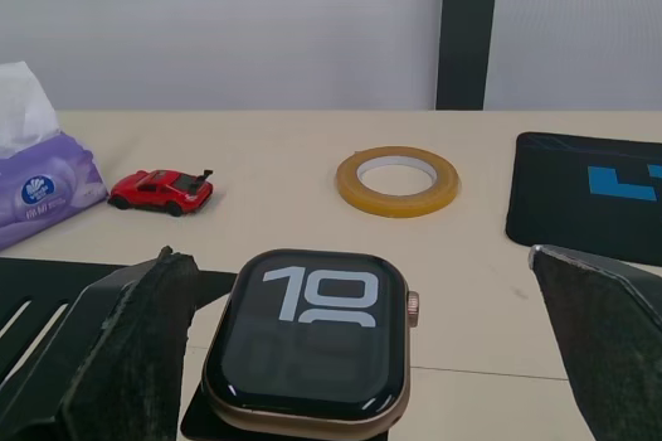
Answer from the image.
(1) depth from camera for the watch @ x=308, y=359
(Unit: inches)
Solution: 3.6 in
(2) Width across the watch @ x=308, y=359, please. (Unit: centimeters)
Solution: 3.6 cm
